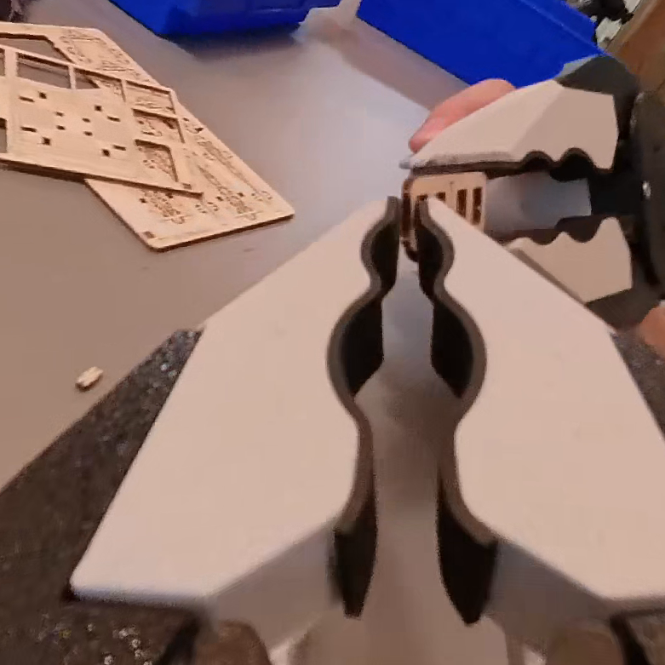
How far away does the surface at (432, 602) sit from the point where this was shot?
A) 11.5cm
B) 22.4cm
B)

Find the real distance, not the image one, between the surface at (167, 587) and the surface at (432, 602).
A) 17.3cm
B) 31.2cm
A)

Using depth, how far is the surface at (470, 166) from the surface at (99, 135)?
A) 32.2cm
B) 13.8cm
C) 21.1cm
C)

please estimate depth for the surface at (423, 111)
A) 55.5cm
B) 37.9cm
A)

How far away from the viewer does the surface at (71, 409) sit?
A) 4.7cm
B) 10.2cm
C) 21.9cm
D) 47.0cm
C)

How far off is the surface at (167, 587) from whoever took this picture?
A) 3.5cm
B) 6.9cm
B)

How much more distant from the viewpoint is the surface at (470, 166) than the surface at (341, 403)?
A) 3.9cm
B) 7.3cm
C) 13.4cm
B)

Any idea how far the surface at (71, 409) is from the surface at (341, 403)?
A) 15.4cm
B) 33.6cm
A)

